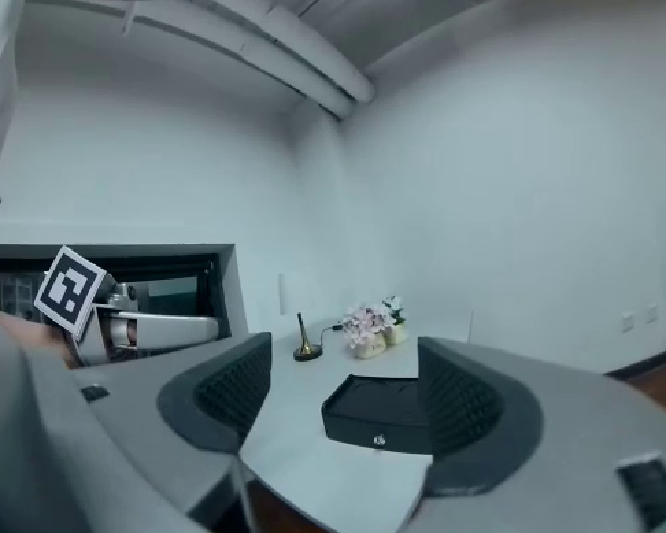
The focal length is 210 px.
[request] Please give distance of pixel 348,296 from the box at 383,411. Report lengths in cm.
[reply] Around 100.6 cm.
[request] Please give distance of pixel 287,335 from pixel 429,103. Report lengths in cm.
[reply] Around 170.5 cm.
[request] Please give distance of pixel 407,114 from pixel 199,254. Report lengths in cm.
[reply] Around 160.5 cm.
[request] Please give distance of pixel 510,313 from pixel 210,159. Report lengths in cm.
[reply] Around 192.5 cm.
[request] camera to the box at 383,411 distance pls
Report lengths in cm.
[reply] Around 33.7 cm.
